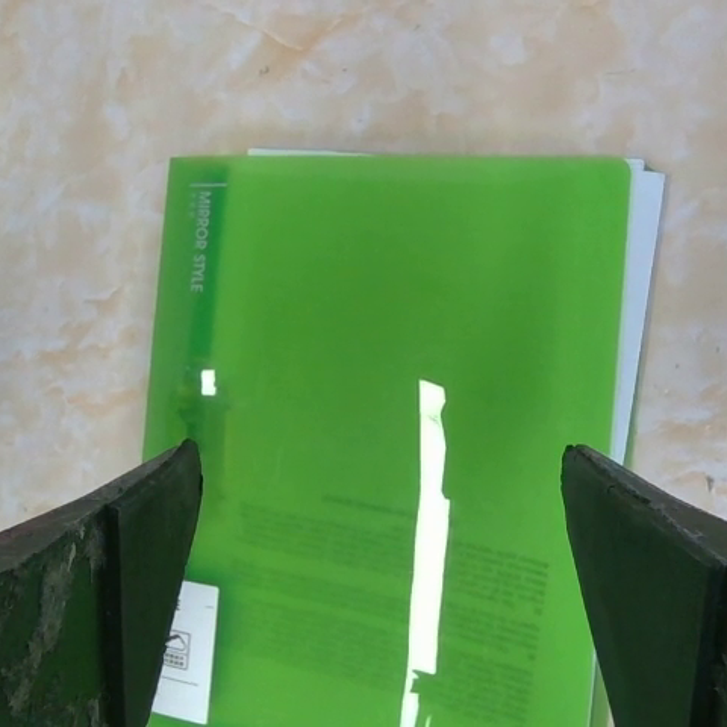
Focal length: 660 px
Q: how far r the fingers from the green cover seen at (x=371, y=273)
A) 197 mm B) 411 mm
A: A)
